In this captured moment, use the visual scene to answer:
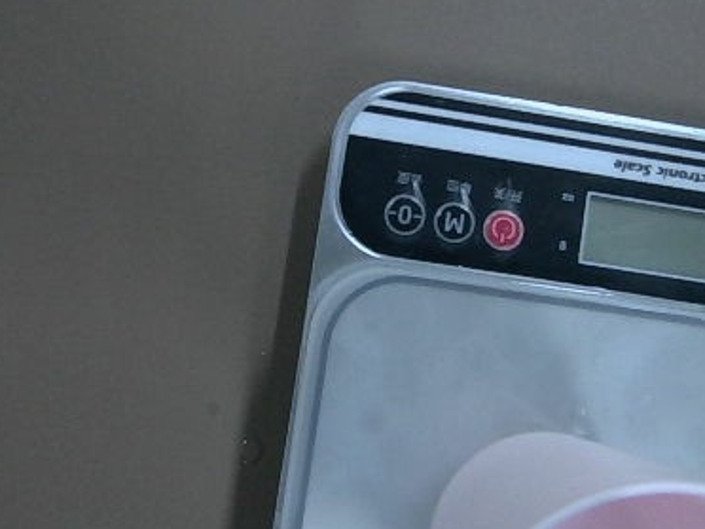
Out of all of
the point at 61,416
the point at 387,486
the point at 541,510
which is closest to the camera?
the point at 541,510

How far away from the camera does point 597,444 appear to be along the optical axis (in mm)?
237

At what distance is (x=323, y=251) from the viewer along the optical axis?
0.833 feet

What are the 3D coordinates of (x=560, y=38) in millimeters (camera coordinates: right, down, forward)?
(67, -73, 278)

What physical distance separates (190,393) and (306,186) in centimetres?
7.3

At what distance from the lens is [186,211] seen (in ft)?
0.897

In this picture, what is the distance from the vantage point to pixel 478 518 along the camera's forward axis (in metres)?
0.204

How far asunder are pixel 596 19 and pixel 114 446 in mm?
202

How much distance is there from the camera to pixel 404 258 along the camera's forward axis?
25.4 centimetres

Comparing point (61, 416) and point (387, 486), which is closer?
point (387, 486)

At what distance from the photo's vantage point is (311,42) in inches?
10.81

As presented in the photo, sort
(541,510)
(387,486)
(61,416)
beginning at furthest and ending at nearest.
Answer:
(61,416), (387,486), (541,510)

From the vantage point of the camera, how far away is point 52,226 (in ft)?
0.891

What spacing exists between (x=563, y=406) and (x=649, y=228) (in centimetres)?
6.0

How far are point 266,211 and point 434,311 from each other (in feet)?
0.219

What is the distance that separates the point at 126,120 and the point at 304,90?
5.6cm

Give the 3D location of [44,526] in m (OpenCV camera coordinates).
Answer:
(-0.092, 0.078, 0.272)

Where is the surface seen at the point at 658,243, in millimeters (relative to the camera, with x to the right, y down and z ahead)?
(91, -6, 258)

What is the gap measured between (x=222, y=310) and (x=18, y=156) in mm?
78

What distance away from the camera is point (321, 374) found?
0.240 metres

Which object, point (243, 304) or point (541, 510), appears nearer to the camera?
point (541, 510)

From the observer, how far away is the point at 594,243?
0.843 feet

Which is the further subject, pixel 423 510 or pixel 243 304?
pixel 243 304
